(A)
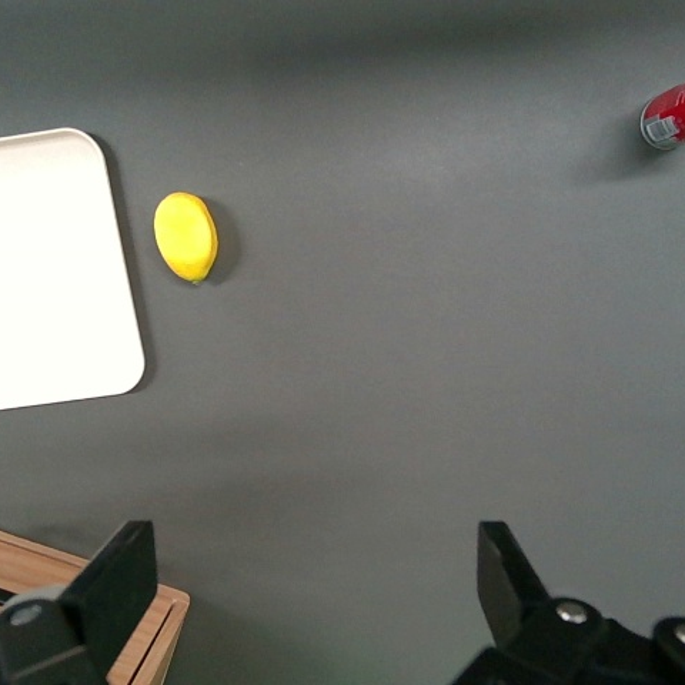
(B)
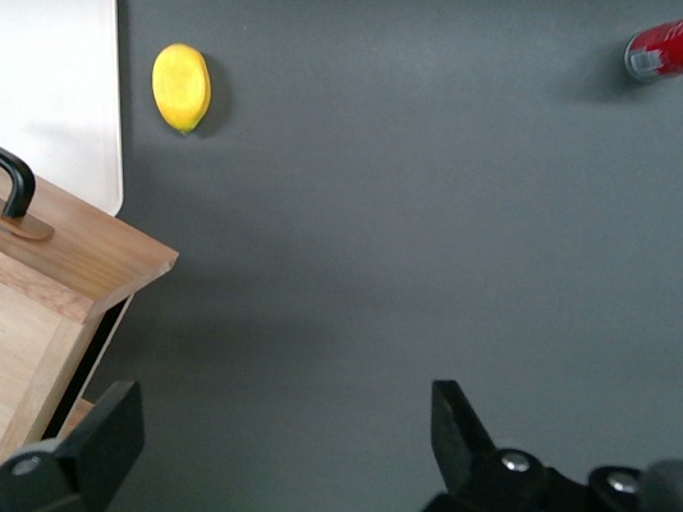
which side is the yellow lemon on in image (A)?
left
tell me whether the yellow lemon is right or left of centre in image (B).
left
